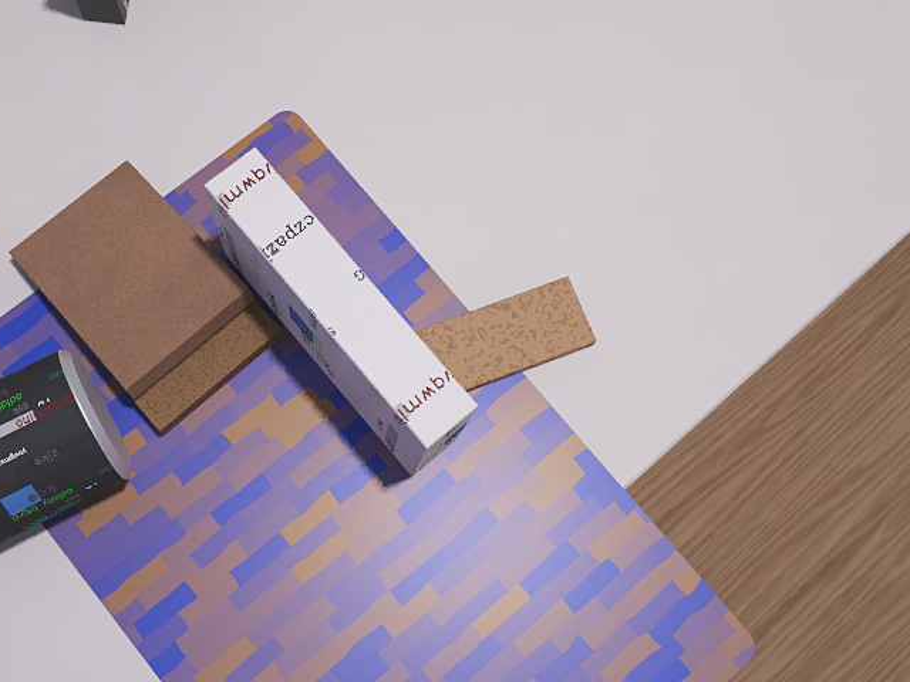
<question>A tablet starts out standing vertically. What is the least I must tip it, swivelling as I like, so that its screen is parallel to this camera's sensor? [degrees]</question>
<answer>75 degrees</answer>
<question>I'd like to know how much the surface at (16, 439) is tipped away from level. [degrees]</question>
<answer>5 degrees</answer>
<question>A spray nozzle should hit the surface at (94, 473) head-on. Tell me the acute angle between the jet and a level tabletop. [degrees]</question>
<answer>30 degrees</answer>
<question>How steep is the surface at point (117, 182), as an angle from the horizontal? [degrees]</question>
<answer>11 degrees</answer>
